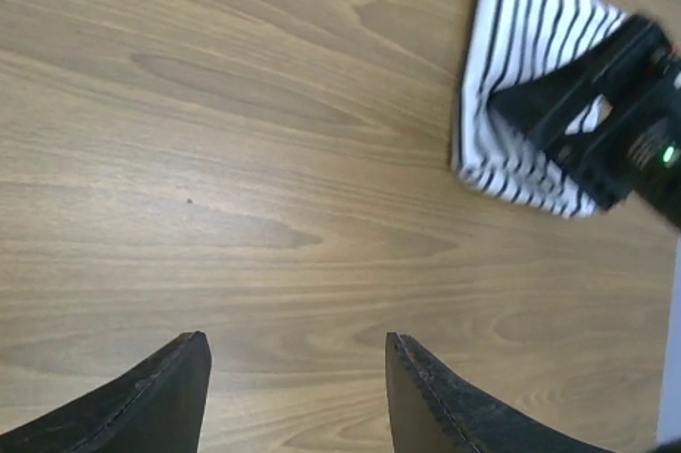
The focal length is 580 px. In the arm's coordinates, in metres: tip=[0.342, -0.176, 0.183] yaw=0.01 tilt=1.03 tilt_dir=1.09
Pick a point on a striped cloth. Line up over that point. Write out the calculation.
Striped cloth: pixel (542, 16)
Going straight down, the gripper lands at: (96, 307)
Gap right in the picture ≈ 0.358 m
Gap up in the picture ≈ 0.224 m
Picture right, in the arm's axes = (cos(yaw), sin(yaw)) = (cos(0.01), sin(0.01)) = (1.000, 0.010)
Picture up, in the arm's axes = (-sin(yaw), cos(yaw)) = (-0.010, 1.000)
Move = gap right × picture right + gap up × picture up = 0.358 × (1.000, 0.010) + 0.224 × (-0.010, 1.000) = (0.356, 0.228) m
New position = tip + move = (0.342, -0.176) + (0.356, 0.228) = (0.698, 0.052) m
Length of the move = √(0.356² + 0.228²) = 0.423 m
Lined up before moving (within 0.02 m)? 0.423 ≥ 0.02, so no
